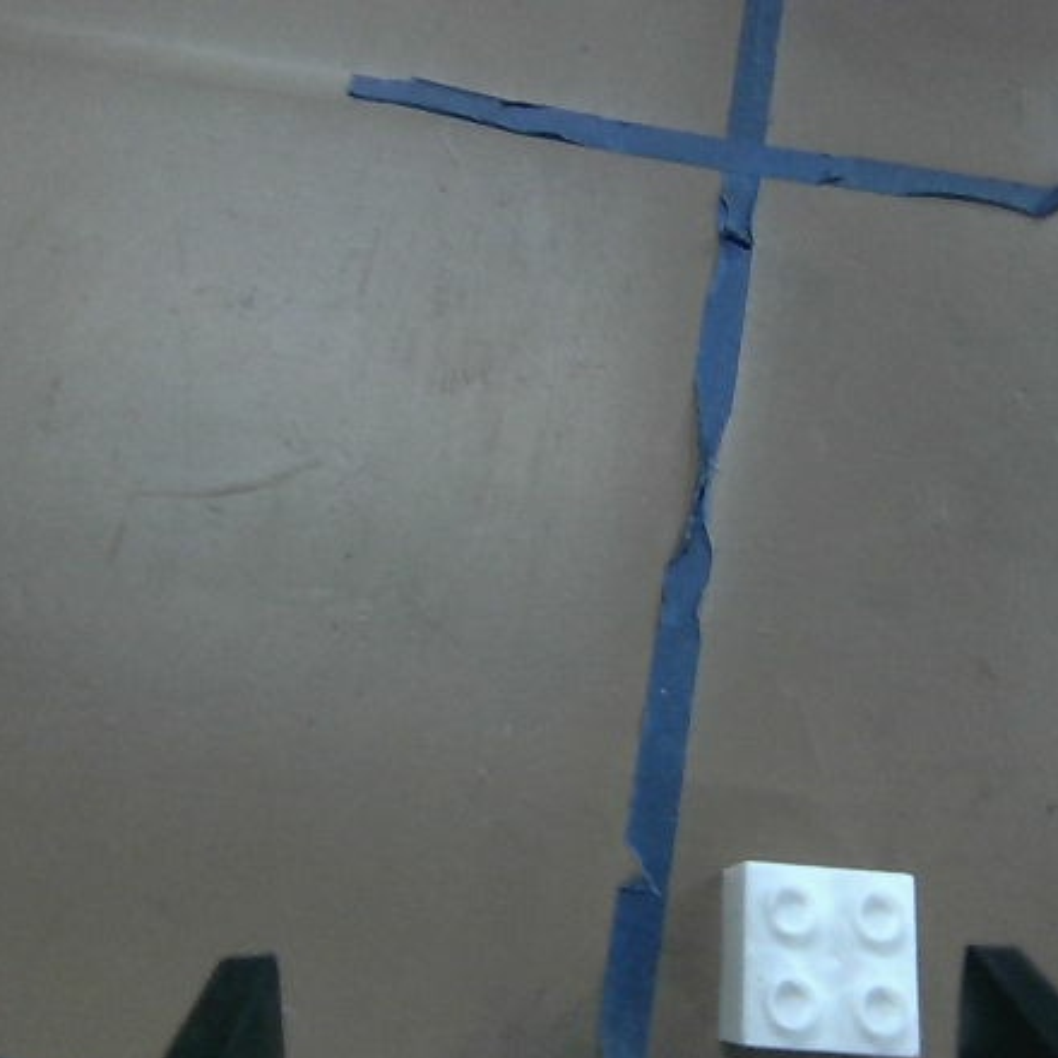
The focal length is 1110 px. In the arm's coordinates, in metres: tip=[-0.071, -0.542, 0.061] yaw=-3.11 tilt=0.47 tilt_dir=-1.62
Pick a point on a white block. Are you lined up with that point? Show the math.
White block: pixel (818, 938)
Where the gripper would land: (586, 992)
Gap right in the picture ≈ 0.040 m
Gap up in the picture ≈ 0.009 m
Picture right, in the arm's axes = (cos(yaw), sin(yaw)) = (cos(-3.11), sin(-3.11)) = (-1.000, -0.032)
Picture up, in the arm's axes = (-sin(yaw), cos(yaw)) = (0.032, -1.000)
Move = gap right × picture right + gap up × picture up = 0.040 × (-1.000, -0.032) + 0.009 × (0.032, -1.000) = (-0.040, -0.010) m
Goal = tip + move = (-0.071, -0.542) + (-0.040, -0.010) = (-0.111, -0.552) m
Length of the move = √((-0.040)² + (-0.010)²) = 0.041 m
Lined up (within 0.02 m)? 0.041 ≥ 0.02, so no
